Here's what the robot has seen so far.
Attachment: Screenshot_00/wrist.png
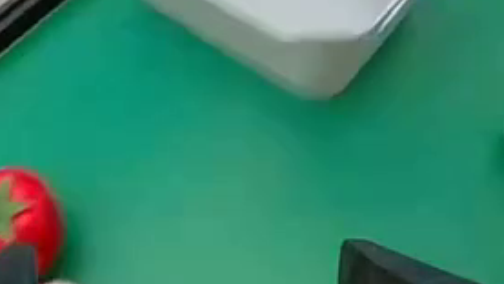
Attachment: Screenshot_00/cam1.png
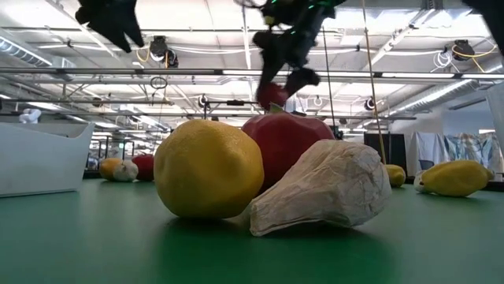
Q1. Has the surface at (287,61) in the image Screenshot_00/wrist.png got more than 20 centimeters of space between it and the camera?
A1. yes

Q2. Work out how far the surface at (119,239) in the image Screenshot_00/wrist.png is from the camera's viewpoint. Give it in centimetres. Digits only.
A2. 36.4

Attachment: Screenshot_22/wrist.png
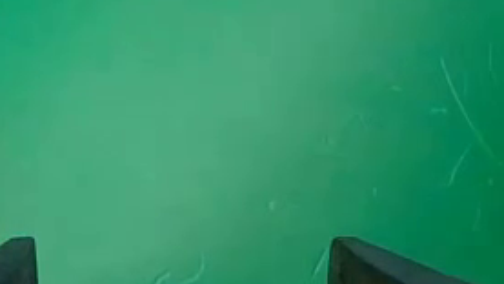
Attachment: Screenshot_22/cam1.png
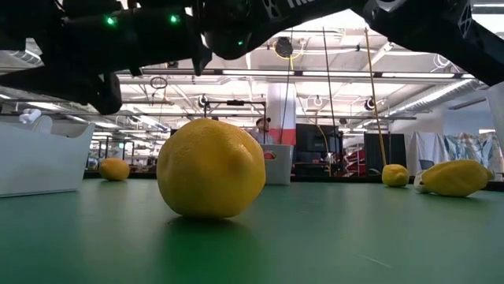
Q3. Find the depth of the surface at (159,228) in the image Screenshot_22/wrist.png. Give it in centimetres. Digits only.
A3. 24.9

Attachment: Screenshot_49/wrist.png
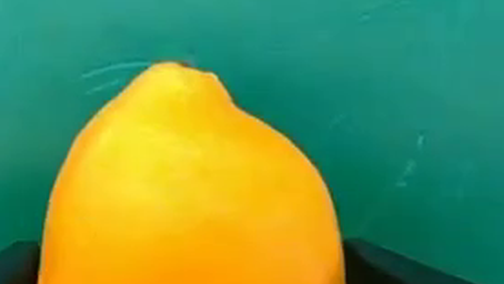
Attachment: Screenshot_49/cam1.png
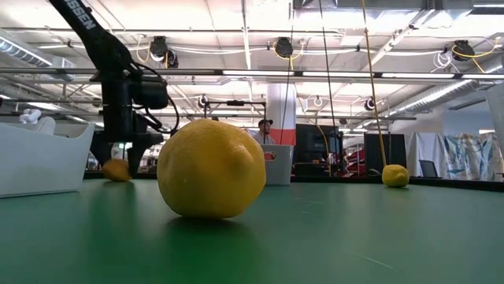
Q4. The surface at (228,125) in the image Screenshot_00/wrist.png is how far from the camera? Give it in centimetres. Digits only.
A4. 40.4

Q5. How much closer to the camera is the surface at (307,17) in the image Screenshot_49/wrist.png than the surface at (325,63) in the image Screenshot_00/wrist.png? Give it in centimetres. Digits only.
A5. 25.0

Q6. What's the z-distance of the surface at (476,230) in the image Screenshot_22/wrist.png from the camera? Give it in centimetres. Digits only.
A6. 27.1

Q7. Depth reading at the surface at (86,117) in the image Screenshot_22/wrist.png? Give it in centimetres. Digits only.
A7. 25.6

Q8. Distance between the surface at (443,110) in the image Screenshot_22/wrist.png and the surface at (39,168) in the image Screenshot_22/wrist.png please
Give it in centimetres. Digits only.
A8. 18.0

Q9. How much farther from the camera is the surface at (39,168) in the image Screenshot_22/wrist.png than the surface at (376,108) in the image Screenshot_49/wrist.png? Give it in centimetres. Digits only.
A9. 12.3

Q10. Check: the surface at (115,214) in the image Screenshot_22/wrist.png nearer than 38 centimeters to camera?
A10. yes

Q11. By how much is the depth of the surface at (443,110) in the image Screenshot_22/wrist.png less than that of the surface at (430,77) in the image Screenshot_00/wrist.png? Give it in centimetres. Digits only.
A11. 14.1

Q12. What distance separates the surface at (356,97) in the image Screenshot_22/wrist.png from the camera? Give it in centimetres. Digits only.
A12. 27.8

